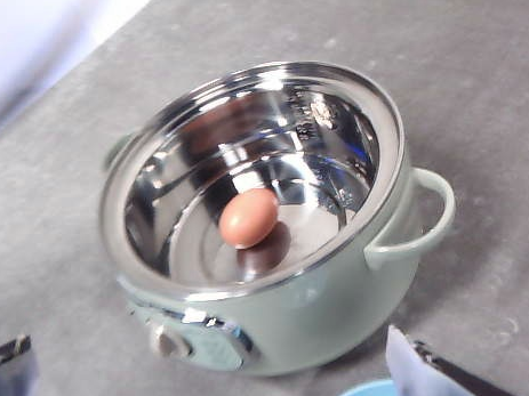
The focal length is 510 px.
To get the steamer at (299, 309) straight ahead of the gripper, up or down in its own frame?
down
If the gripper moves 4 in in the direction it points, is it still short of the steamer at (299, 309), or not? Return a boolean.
true
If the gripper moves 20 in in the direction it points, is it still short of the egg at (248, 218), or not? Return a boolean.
false
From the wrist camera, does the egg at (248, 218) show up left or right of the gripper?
right
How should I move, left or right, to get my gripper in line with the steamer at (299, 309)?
right
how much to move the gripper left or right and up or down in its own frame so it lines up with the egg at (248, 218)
right 1.0 in; down 2.1 in
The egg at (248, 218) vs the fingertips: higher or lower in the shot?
higher
